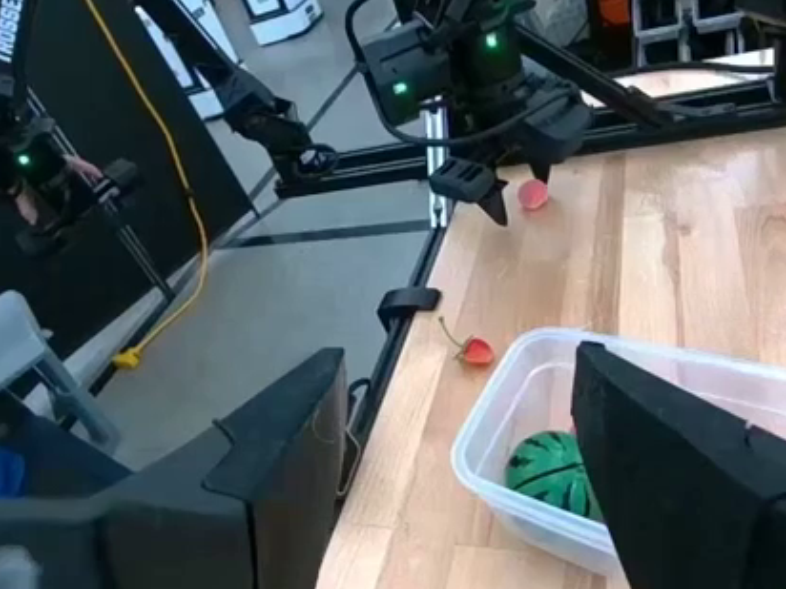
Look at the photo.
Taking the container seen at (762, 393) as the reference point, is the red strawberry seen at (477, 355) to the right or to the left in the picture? Left
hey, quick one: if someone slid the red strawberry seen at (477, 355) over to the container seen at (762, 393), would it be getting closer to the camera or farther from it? Closer
